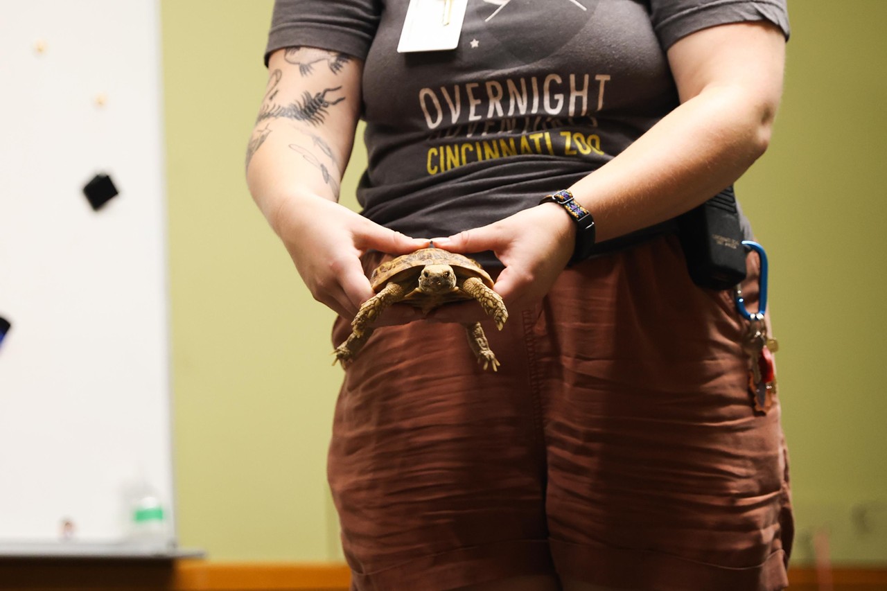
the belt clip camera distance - 1.38 m.
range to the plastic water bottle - 2.40 m.
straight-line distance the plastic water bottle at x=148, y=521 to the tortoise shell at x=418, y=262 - 1.35 m.
